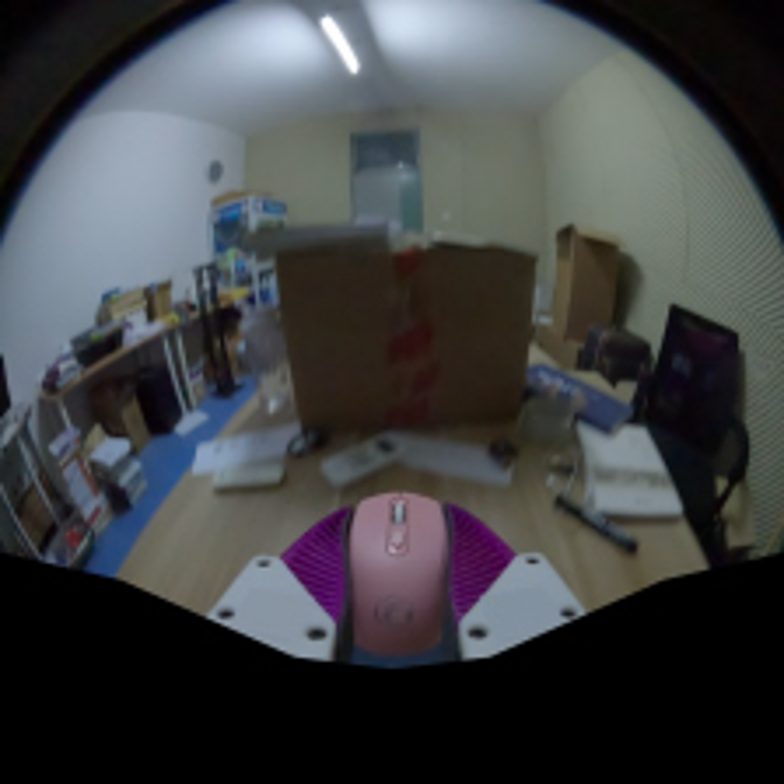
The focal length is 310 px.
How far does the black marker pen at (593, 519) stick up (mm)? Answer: 17
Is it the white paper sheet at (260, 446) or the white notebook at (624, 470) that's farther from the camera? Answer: white paper sheet
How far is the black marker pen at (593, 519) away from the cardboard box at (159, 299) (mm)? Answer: 2826
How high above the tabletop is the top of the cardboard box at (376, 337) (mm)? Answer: 306
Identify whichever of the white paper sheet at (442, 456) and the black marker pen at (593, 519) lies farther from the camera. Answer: white paper sheet
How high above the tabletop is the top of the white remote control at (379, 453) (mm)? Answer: 18
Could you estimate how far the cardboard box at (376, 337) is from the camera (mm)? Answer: 467
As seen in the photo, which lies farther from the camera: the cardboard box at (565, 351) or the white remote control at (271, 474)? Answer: cardboard box
